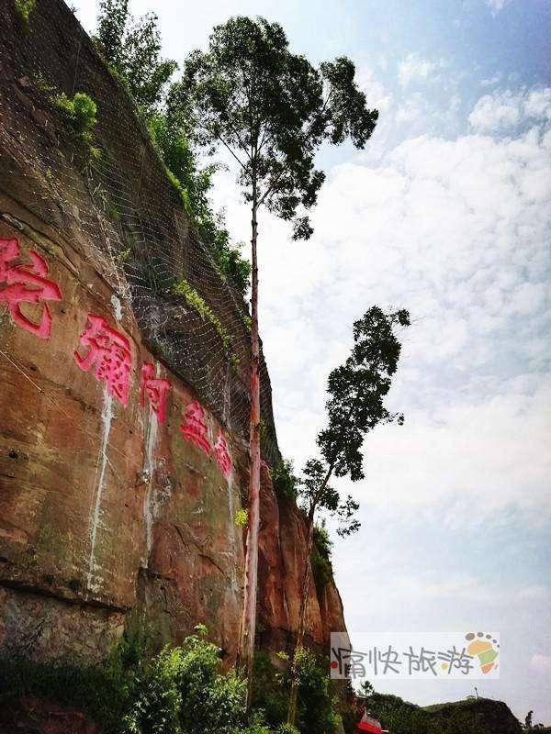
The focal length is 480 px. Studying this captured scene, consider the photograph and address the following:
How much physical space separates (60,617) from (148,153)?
9.12 m

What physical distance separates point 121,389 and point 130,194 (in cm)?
458

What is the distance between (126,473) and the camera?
651cm

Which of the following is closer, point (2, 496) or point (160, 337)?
point (2, 496)

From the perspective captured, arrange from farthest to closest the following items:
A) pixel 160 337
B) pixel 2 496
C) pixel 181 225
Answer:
pixel 181 225, pixel 160 337, pixel 2 496

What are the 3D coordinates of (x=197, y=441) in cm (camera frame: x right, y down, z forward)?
(-144, 139, 895)

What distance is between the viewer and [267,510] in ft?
38.8

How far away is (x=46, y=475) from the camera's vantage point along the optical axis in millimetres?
5215

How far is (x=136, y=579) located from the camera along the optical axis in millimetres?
6418

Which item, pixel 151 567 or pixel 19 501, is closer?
pixel 19 501

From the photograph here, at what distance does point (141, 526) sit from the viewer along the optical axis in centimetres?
674

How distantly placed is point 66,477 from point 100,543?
0.91 metres

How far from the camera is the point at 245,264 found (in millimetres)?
15086

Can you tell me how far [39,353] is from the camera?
554 cm

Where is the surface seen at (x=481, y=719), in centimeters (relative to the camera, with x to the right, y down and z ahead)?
(1116, 1911, 2611)

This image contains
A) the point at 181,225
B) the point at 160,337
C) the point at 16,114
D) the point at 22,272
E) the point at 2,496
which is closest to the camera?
the point at 2,496

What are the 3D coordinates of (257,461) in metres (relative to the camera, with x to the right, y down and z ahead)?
(-0.30, 1.58, 8.02)

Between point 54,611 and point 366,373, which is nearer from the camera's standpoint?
point 54,611

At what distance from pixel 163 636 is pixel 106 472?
2576 mm

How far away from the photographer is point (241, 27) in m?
10.9

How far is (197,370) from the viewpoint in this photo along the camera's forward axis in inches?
381

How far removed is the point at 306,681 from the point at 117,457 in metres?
6.85

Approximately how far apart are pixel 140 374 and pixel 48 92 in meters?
4.92
